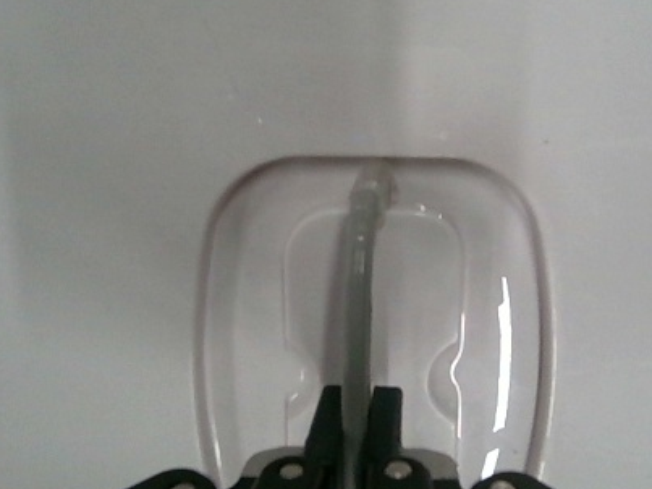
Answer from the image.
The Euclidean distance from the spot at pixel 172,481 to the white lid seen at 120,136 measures 89 millimeters.
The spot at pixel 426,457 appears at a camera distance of 146 millimeters.
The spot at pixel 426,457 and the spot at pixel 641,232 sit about 83 millimeters from each other.
